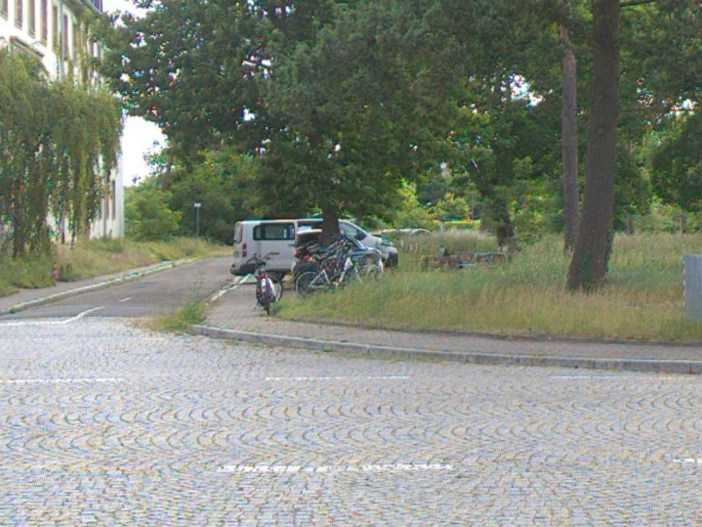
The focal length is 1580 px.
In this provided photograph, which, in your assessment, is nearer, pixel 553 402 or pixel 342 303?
pixel 553 402

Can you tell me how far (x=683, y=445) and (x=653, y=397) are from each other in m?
2.61

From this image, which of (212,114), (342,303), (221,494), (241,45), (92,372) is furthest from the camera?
(212,114)

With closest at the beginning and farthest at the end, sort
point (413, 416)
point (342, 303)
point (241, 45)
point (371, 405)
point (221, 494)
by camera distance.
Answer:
point (221, 494), point (413, 416), point (371, 405), point (342, 303), point (241, 45)

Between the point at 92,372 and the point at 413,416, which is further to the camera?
the point at 92,372

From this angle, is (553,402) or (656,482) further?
(553,402)

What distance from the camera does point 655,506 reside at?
866 cm

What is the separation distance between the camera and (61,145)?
49602 mm

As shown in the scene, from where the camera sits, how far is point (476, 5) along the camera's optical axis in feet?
78.0

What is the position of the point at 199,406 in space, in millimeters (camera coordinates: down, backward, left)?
(1156, -13573, 1274)

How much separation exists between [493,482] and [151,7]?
32.5 m

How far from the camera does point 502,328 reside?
21.8 m

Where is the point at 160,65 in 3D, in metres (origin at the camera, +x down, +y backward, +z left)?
(-4.74, -39.88, 4.75)

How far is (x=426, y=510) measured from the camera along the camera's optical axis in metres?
8.75

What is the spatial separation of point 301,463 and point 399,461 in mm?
648

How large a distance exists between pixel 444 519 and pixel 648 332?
12.2 metres

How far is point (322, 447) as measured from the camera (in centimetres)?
1117

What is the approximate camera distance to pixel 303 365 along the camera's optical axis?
60.3 feet

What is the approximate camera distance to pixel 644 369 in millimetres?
18071

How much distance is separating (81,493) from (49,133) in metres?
42.5

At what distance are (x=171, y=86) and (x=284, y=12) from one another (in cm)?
362

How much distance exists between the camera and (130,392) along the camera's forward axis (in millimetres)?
15041

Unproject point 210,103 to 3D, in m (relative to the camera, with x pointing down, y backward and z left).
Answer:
(-3.79, -39.36, 3.46)
